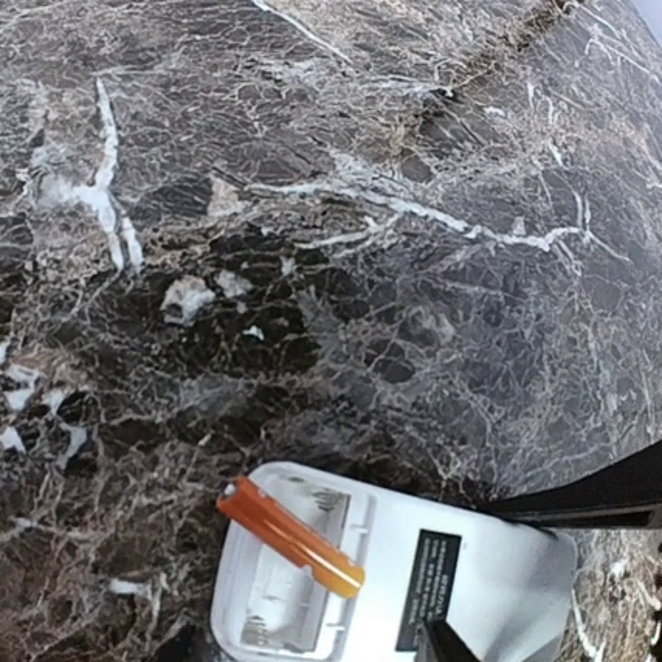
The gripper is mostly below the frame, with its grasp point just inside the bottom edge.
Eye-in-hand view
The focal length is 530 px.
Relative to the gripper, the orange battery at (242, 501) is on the left.
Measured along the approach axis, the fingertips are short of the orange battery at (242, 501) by 37 mm.
